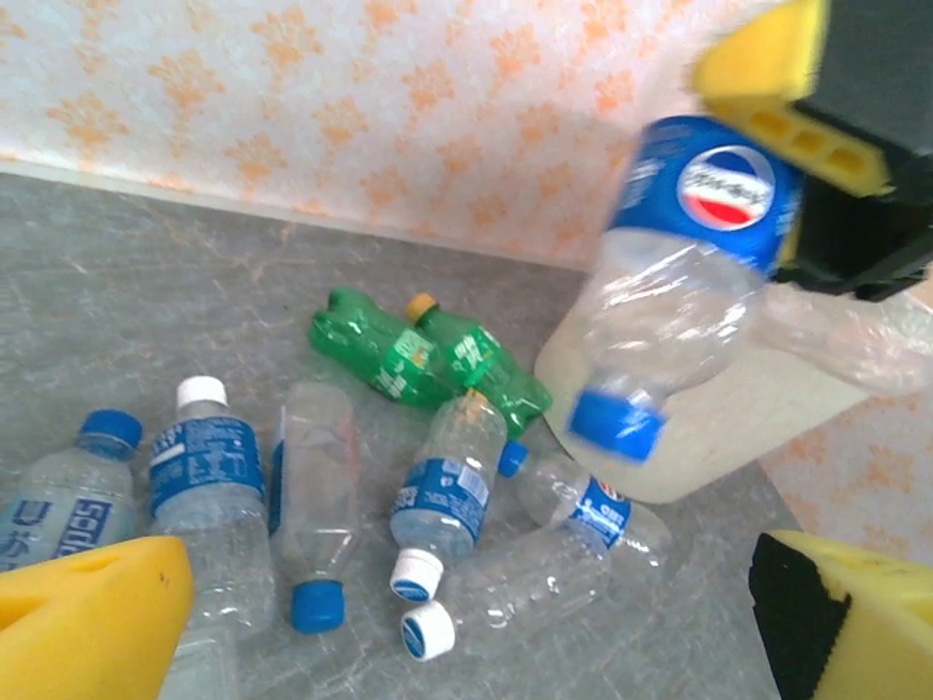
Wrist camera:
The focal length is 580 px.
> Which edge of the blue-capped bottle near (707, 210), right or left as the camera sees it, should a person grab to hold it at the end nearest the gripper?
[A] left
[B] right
A
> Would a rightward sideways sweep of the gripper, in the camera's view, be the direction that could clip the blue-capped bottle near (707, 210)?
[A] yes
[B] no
A
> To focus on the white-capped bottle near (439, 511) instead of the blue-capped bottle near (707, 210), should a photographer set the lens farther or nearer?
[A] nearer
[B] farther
B
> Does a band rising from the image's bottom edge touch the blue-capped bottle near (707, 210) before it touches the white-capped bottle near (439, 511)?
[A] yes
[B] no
B
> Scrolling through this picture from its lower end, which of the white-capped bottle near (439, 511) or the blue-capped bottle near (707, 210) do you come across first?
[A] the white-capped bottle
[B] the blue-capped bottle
A
